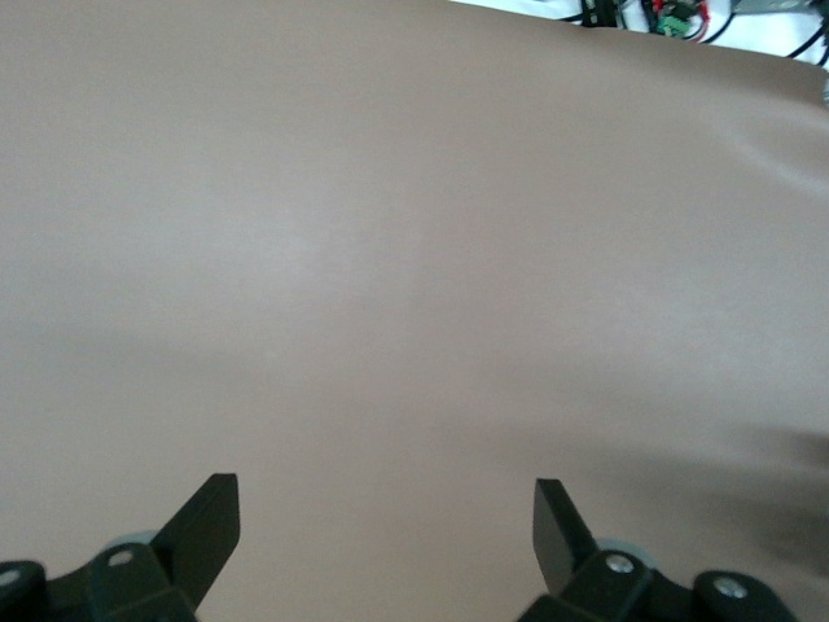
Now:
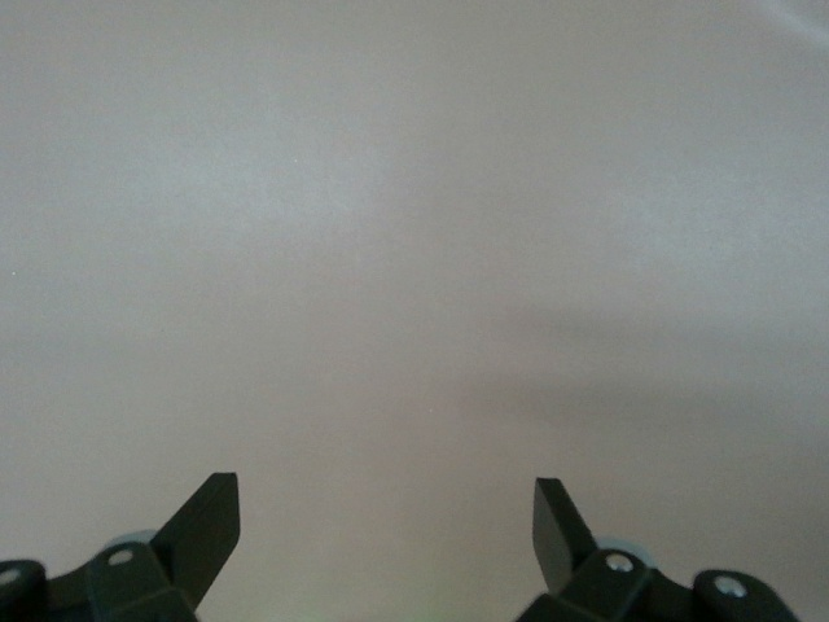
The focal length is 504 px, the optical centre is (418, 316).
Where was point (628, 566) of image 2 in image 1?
on the gripper
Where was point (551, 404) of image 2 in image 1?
[470, 542]
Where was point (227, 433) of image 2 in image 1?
[103, 532]
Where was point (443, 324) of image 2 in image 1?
[356, 436]
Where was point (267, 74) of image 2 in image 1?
[197, 151]
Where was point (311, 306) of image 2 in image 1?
[214, 400]
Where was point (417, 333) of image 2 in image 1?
[326, 443]
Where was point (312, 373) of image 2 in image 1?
[206, 475]
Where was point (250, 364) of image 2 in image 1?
[140, 457]
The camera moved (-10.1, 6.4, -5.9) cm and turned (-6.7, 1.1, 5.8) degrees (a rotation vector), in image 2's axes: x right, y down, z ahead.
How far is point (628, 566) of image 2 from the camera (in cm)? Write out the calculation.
Same point in image 1: it moves with the camera, so can't triangulate
Depth ≈ 10.3 cm
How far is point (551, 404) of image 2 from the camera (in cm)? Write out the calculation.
Same point in image 1: (470, 542)
Lens distortion: small
With the camera's turn undone = (470, 542) rotated by (6.7, -1.1, -5.8) degrees = (477, 469)
Shift in x = 477 - 551 = -74 px
Pixels from centre = 477 - 418 = 59 px
Depth = (focal length · move right - pixels from centre · move ahead) / shift = (504 · (-10.1) - 59 · (-5.9)) / (-74) = (-5090.4 - (-348.1)) / (-74) = -4742.3 / (-74) = 64.1 cm
